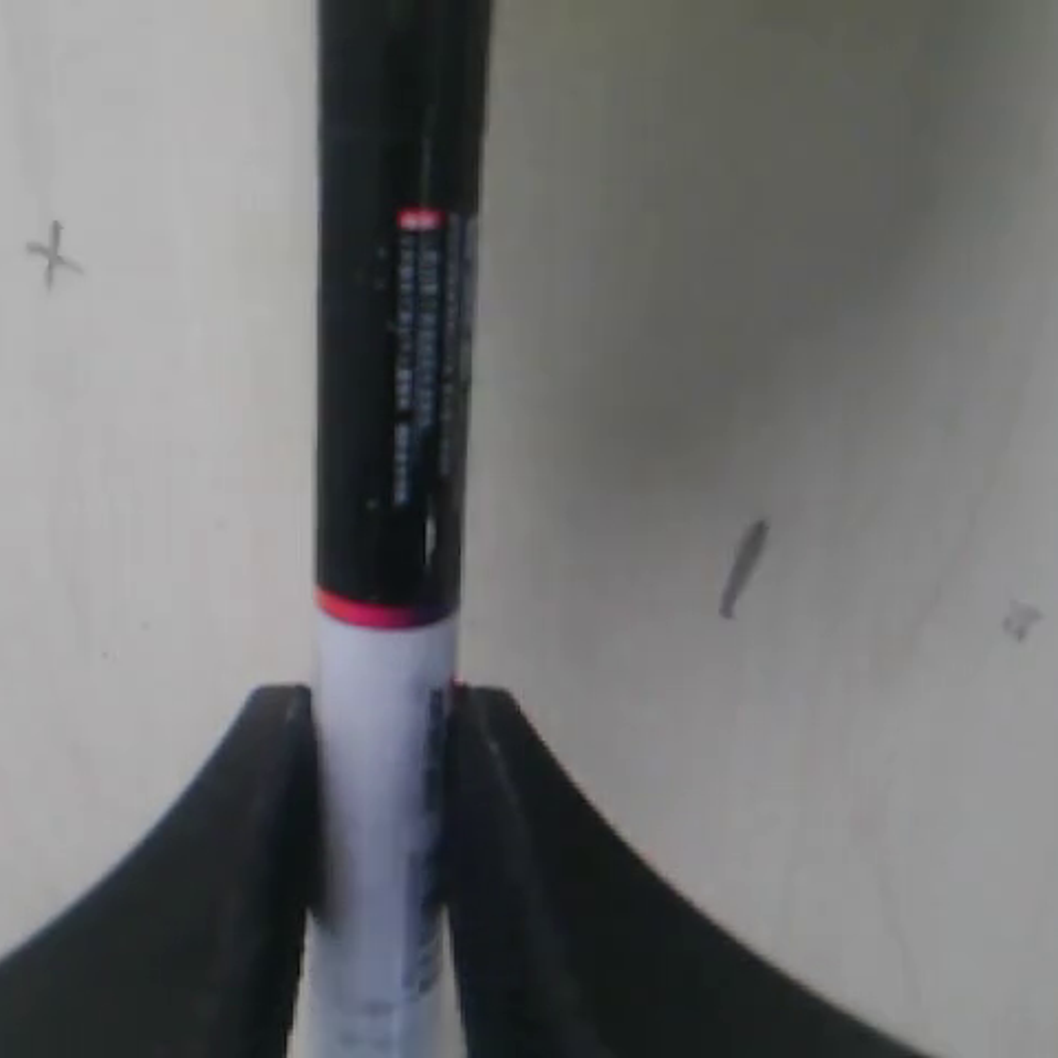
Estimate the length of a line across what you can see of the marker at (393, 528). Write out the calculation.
Actual size ≈ 1.3 cm
Endpoints: (317, 528), (462, 529)
Apparent size = √((462 − 317)² + (529 − 528)²) = 145 px
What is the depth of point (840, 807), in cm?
14.4
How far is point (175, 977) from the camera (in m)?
0.066
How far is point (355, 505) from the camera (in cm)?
9.2
